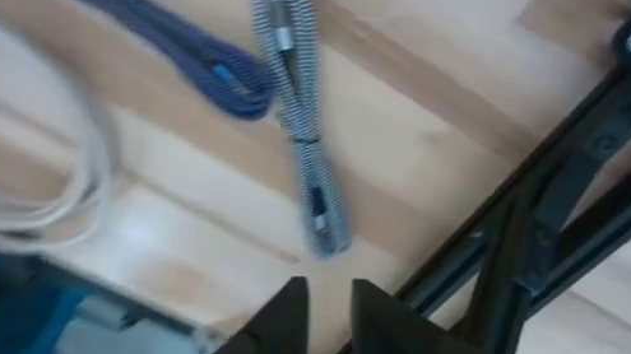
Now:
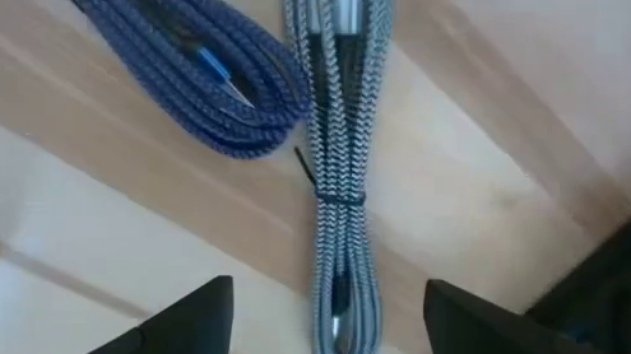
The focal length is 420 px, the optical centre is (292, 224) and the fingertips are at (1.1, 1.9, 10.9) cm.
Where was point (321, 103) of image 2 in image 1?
[282, 87]
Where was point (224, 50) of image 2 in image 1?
[230, 65]
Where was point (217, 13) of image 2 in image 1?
[224, 49]
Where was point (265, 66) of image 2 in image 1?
[247, 72]
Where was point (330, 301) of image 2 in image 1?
[311, 206]
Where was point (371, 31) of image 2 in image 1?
[300, 45]
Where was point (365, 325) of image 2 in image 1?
[336, 222]
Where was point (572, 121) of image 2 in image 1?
[465, 80]
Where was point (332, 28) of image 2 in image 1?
[276, 48]
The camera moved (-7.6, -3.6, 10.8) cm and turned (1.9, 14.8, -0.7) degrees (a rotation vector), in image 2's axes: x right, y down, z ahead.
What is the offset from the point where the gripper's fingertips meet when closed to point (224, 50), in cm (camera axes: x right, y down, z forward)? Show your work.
In image 1: (230, 65)
Lens distortion: small
Corrected for the turn = (230, 65) rotated by (-1.9, -14.8, 0.7) degrees = (116, 68)
Shift in x = 116 - 224 = -108 px
Pixels from centre = 116 - 292 = -176 px
Depth = (focal length * move right - pixels from centre * move ahead) / shift = (420 * (-7.6) - (-176) * 10.8) / (-108) = (-3192 - (-1900.8)) / (-108) = -1291.2 / (-108) = 12.0 cm
Right of the camera = (x - centre x) * depth / focal length = (224 - 292) * 12.0 / 420 = -1.9 cm
Down from the camera = (y - centre y) * depth / focal length = (50 - 224) * 12.0 / 420 = -5.0 cm
Offset = (right, down, depth) - fingertips = (-1.9, -5.0, 12.0) - (1.1, 1.9, 10.9) = (-3.0, -6.9, 1.1) cm
Between the fingers? no
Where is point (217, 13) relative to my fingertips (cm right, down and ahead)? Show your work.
In image 1: (224, 49)
Lens distortion: small
Corrected for the turn = (224, 49) rotated by (-1.9, -14.8, 0.7) degrees = (109, 51)
Shift in x = 109 - 217 = -108 px
Pixels from centre = 109 - 292 = -183 px
Depth = (focal length * move right - pixels from centre * move ahead) / shift = (420 * (-7.6) - (-183) * 10.8) / (-108) = (-3192 - (-1976.4)) / (-108) = -1215.6 / (-108) = 11.3 cm
Right of the camera = (x - centre x) * depth / focal length = (217 - 292) * 11.3 / 420 = -2.0 cm
Down from the camera = (y - centre y) * depth / focal length = (13 - 224) * 11.3 / 420 = -5.7 cm
Offset = (right, down, depth) - fingertips = (-2.0, -5.7, 11.3) - (1.1, 1.9, 10.9) = (-3.1, -7.6, 0.4) cm
Between the fingers? no
